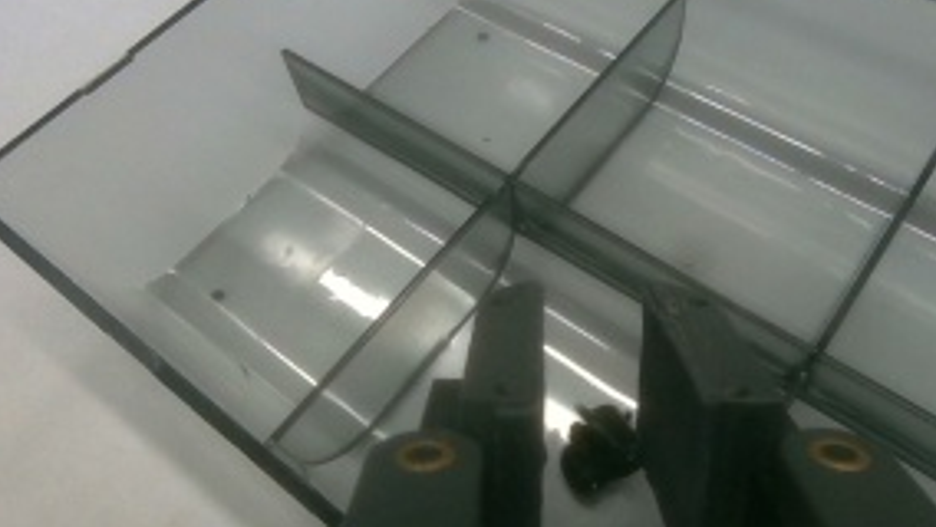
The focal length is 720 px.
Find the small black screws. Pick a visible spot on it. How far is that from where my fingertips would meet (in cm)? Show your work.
Where the fingertips would meet: at (586, 334), depth ≈ 11.2 cm
Small black screws: at (598, 446), depth ≈ 12.4 cm
Ahead = object depth - fingertip depth = 12.4 - 11.2 = 1.2 cm
Right of the fingertips ≈ 0.3 cm
Down from the fingertips ≈ 2.0 cm
Straight-line distance = √(ahead² + right² + down²) = √(1.2² + 0.3² + 2.0²) = 2.4 cm
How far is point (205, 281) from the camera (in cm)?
15.3
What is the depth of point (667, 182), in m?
0.155
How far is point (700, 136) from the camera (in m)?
0.160
